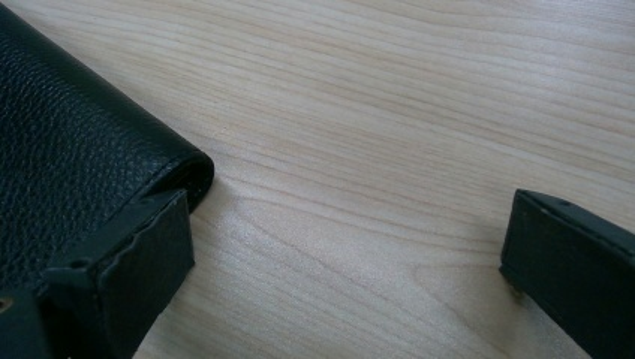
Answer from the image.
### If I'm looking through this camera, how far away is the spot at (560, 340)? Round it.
About 0.08 m.

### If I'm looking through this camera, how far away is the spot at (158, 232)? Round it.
About 0.07 m.

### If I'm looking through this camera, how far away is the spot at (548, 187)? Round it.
About 0.10 m.

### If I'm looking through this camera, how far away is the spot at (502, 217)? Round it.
About 0.10 m.

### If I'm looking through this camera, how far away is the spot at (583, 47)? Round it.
About 0.13 m.

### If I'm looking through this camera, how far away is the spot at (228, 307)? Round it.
About 0.09 m.

